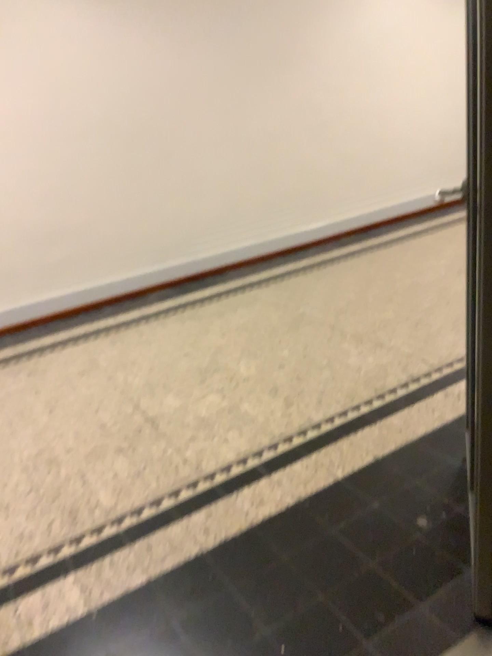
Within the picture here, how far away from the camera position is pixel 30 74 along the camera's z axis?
13.6ft

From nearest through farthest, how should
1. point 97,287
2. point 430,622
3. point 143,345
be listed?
point 430,622
point 143,345
point 97,287

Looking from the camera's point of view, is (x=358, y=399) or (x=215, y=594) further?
(x=358, y=399)

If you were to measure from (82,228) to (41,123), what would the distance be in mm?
857

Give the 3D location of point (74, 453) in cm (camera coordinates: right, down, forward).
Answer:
(-80, 62, 260)

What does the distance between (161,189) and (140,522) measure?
3.45 m

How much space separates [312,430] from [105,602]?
47.2 inches

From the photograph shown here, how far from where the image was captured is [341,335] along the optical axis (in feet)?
11.6

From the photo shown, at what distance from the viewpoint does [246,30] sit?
496 centimetres

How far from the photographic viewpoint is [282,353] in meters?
3.38

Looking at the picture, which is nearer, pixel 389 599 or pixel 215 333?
pixel 389 599

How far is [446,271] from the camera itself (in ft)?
14.1

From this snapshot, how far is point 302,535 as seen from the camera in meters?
1.91

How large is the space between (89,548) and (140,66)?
3.88 m

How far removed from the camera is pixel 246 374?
3164 mm

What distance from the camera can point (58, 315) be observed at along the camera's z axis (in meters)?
4.63

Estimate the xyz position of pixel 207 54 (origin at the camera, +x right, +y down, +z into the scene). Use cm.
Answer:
(-33, -233, 483)

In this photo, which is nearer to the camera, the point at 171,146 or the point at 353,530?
the point at 353,530

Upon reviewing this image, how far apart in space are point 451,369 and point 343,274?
194 centimetres

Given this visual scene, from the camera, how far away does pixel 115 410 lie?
2969mm

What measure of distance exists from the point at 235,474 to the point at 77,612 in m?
0.80

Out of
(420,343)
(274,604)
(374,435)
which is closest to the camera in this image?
(274,604)

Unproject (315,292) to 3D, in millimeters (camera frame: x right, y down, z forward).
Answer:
(576, -235, 4527)
